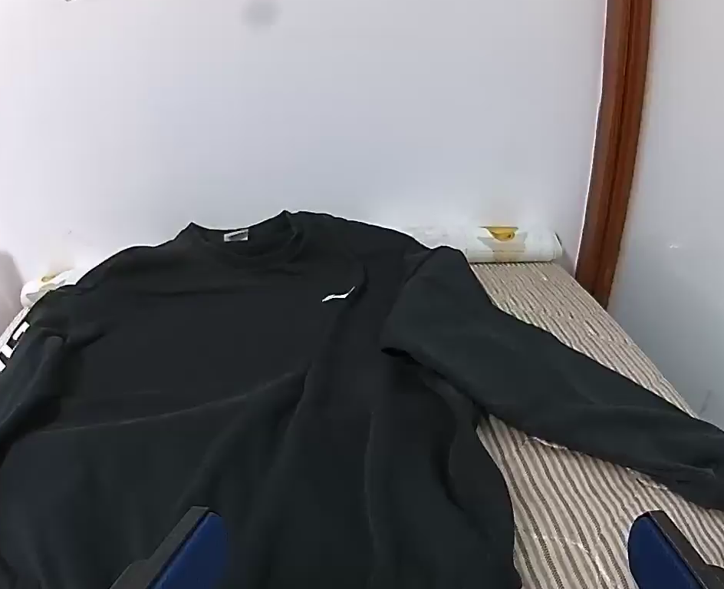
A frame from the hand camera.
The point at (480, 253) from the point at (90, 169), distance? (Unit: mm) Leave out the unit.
629
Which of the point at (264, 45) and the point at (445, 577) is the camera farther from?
point at (264, 45)
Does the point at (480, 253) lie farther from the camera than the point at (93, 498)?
Yes
